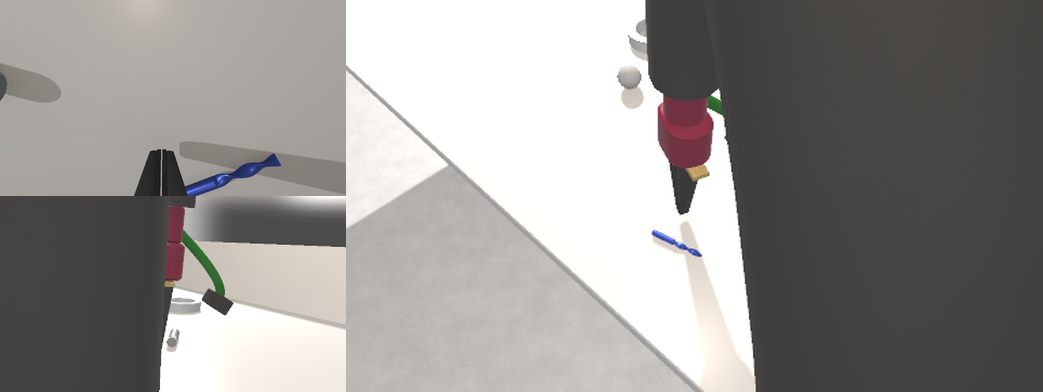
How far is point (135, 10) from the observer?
0.255 feet

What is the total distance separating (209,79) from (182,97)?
17 mm

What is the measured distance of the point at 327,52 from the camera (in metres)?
0.090

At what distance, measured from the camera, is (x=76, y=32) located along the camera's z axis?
0.267 feet

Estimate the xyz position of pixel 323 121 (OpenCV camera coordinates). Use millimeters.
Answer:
(85, 13, 111)

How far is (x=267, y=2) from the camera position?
0.078 m

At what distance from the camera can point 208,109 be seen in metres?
0.105

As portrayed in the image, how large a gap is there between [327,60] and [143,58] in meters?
0.087

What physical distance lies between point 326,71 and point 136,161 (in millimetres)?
118

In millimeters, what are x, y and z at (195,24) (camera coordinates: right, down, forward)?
(10, -32, 81)

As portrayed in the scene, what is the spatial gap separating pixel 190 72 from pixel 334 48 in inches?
2.60

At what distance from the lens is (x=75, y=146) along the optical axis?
0.117 m

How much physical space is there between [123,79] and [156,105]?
0.022 metres

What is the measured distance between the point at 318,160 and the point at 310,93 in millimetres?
55

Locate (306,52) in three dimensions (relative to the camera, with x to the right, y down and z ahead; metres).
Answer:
(0.061, -0.021, 0.089)

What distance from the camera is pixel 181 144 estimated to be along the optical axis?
0.118m

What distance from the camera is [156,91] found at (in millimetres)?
98

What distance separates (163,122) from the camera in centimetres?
10.9
